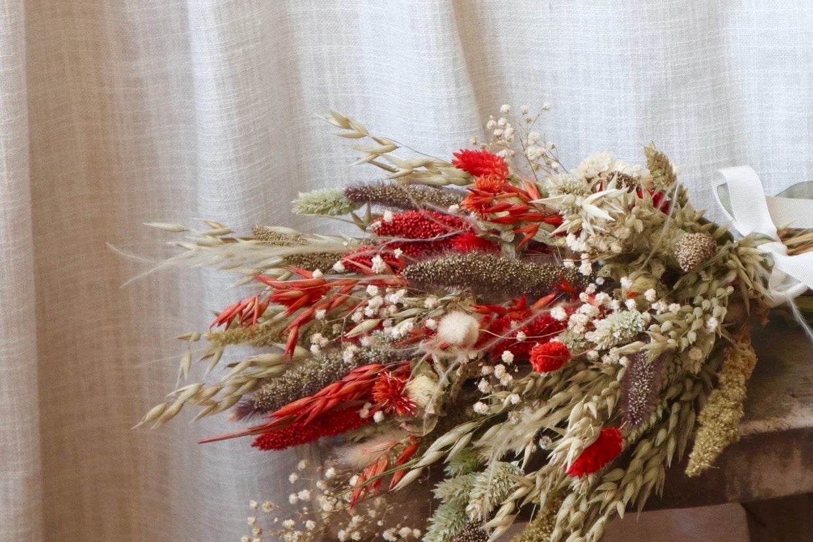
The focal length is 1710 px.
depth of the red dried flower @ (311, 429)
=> About 955 mm from the camera.
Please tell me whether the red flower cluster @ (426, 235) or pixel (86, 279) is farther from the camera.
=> Pixel (86, 279) is farther.
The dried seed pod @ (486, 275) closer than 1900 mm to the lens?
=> yes
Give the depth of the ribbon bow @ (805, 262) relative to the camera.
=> It's about 999 mm away.
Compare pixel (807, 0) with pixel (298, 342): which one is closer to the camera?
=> Pixel (298, 342), I think.
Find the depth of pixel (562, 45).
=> Roughly 1244 mm.
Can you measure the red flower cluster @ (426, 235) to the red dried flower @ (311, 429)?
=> approx 132 mm
